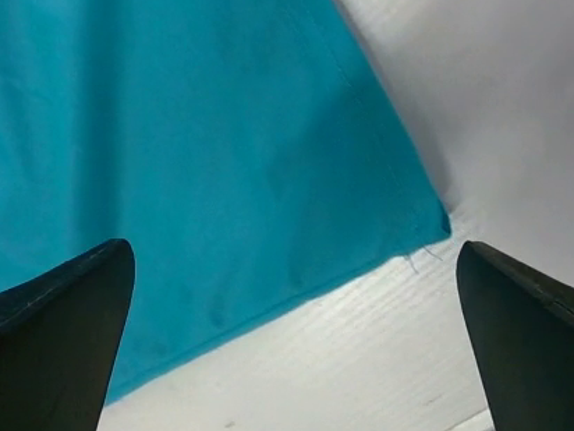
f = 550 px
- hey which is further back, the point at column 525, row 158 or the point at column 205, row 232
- the point at column 205, row 232
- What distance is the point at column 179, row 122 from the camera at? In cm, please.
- 21.8 cm
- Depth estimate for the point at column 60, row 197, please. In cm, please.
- 24.5 cm
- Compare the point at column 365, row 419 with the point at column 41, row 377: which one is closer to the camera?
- the point at column 41, row 377
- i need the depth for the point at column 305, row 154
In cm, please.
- 20.9 cm
